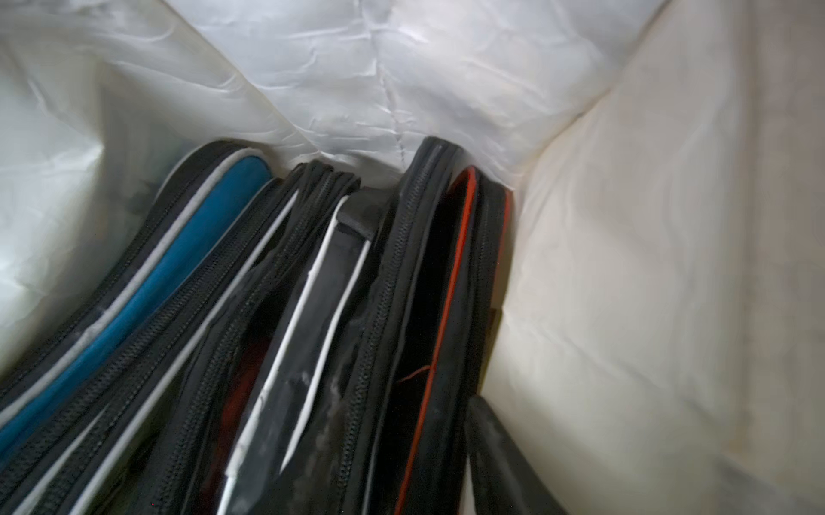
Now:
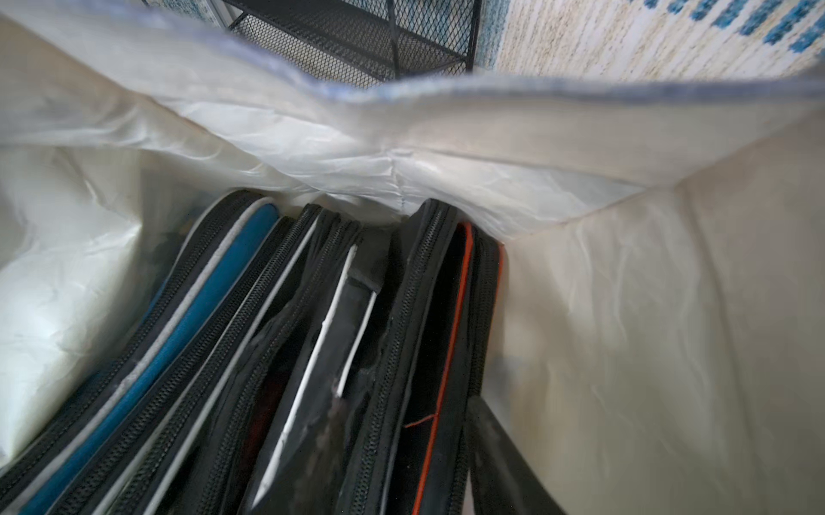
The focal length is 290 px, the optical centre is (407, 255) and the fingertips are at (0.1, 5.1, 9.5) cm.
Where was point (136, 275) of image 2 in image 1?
[106, 214]
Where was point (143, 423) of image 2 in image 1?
[110, 377]
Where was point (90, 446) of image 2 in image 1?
[49, 397]
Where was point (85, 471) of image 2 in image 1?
[42, 425]
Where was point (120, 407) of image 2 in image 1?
[83, 358]
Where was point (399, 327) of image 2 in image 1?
[391, 269]
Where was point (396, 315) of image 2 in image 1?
[388, 257]
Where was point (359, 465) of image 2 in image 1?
[345, 421]
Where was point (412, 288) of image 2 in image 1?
[406, 225]
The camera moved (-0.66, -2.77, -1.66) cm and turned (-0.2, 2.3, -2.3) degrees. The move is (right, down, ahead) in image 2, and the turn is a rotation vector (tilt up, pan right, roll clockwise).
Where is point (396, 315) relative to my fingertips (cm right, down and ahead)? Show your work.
In image 1: (388, 257)
Lens distortion: small, but non-square pixels can throw off triangulation
Depth: about 15.5 cm
Right of the camera: about -0.6 cm
Down from the camera: about 3.0 cm
Offset = (right, down, depth) - fingertips = (-0.6, 3.0, 15.5) - (0.1, 5.1, 9.5) = (-0.7, -2.1, 6.0) cm
Would closing now pinch that exact spot? no
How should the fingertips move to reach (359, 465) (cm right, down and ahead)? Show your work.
In image 1: (345, 421)
Lens distortion: small, but non-square pixels can throw off triangulation
Depth: about 12.9 cm
Right of the camera: about -2.1 cm
Down from the camera: about 8.7 cm
Offset = (right, down, depth) - fingertips = (-2.1, 8.7, 12.9) - (0.1, 5.1, 9.5) = (-2.2, 3.6, 3.4) cm
Would closing now pinch that exact spot? no
